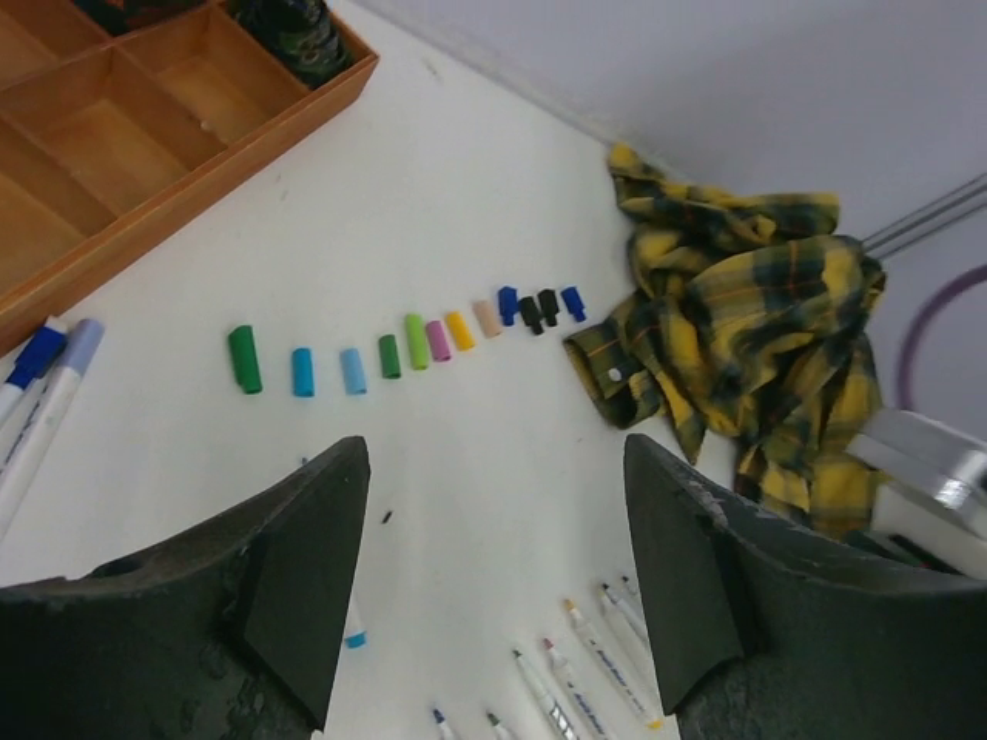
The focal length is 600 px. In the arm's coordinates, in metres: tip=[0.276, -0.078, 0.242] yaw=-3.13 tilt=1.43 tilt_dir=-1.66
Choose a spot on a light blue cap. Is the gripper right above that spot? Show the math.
Light blue cap: at (87, 335)
Going straight down, the gripper lands at: (247, 586)
Error right in the image ≈ -0.106 m
Error up in the image ≈ 0.113 m
Image right, in the arm's axes = (cos(yaw), sin(yaw)) = (cos(-3.13), sin(-3.13)) = (-1.000, -0.012)
Image up, in the arm's axes = (-sin(yaw), cos(yaw)) = (0.012, -1.000)
Move = error right · image right + error up · image up = -0.106 · (-1.000, -0.012) + 0.113 · (0.012, -1.000) = (0.107, -0.112) m
Goal = tip + move = (0.276, -0.078) + (0.107, -0.112) = (0.383, -0.190) m
Distance to move = √(0.107² + (-0.112)²) = 0.155 m
Lined up (within 0.02 m)? 0.155 ≥ 0.02, so no
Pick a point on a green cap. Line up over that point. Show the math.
Green cap: at (241, 338)
Going straight down, the gripper lands at: (247, 586)
Error right in the image ≈ -0.032 m
Error up in the image ≈ 0.136 m
Image right, in the arm's axes = (cos(yaw), sin(yaw)) = (cos(-3.13), sin(-3.13)) = (-1.000, -0.012)
Image up, in the arm's axes = (-sin(yaw), cos(yaw)) = (0.012, -1.000)
Move = error right · image right + error up · image up = -0.032 · (-1.000, -0.012) + 0.136 · (0.012, -1.000) = (0.034, -0.136) m
Goal = tip + move = (0.276, -0.078) + (0.034, -0.136) = (0.310, -0.214) m
Distance to move = √(0.034² + (-0.136)²) = 0.140 m
Lined up before moving (within 0.02 m)? 0.140 ≥ 0.02, so no
